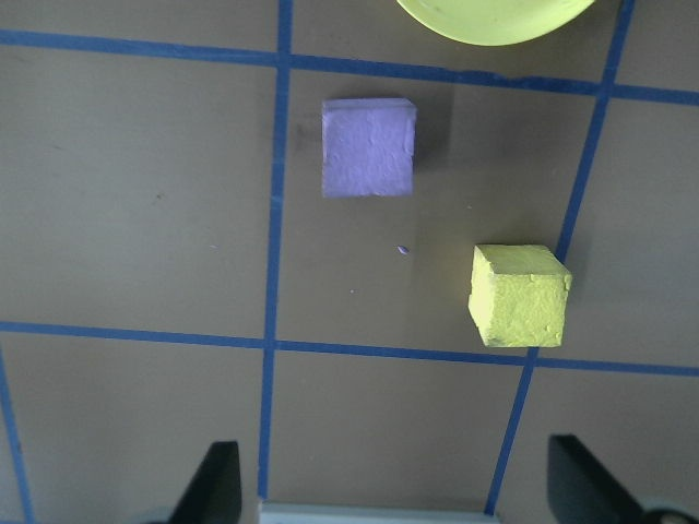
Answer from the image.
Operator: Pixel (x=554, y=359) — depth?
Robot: Roughly 47 cm.
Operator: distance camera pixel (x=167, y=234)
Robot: That's 41 cm.
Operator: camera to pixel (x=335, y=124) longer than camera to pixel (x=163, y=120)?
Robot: nope
